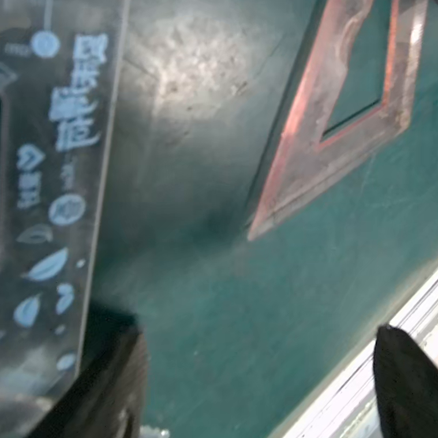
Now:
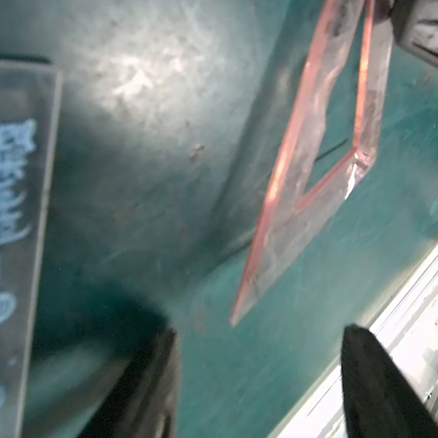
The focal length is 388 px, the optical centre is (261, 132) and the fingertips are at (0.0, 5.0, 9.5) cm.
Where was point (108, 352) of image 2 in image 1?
[158, 273]
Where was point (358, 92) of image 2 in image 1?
[388, 46]
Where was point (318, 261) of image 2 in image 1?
[350, 222]
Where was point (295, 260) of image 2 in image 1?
[316, 200]
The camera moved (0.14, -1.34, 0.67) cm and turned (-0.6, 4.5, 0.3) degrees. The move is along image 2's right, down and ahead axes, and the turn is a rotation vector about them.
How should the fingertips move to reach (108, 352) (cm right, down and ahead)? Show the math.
Match in image 1: (158, 273)
Lens distortion: small
With the camera's turn undone = (158, 273) rotated by (0.6, -4.5, -0.3) degrees = (126, 272)
Disparity in y = 272 - 352 = -80 px
Pixels from centre = 272 - 132 = 140 px
Depth = (focal length × move down - pixels from centre × move ahead) / disparity = (388 × (-1.34) - 140 × 0.67) / (-80) = (-519.92 - 93.8) / (-80) = -613.72 / (-80) = 7.7 cm
Right of the camera ≈ -3.0 cm
Down from the camera ≈ 4.1 cm
From the fingertips = (right, down, depth) - fingertips = (-3.0, 4.1, 7.7) - (0.0, 5.0, 9.5) = (-3.0, -0.9, -1.8) cm
Is that point where the fingertips would close? maybe
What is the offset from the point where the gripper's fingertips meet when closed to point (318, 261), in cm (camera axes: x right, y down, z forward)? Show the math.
Match in image 1: (350, 222)
Lens distortion: small
With the camera's turn undone = (350, 222) rotated by (0.6, -4.5, -0.3) degrees = (319, 216)
Disparity in y = 216 - 261 = -45 px
Pixels from centre = 216 - 132 = 84 px
Depth = (focal length × move down - pixels from centre × move ahead) / disparity = (388 × (-1.34) - 84 × 0.67) / (-45) = (-519.92 - 56.28) / (-45) = -576.2 / (-45) = 12.8 cm
Right of the camera ≈ 1.9 cm
Down from the camera ≈ 4.0 cm
From the fingertips = (right, down, depth) - fingertips = (1.9, 4.0, 12.8) - (0.0, 5.0, 9.5) = (1.9, -1.0, 3.3) cm
Is that point where the fingertips would close? no
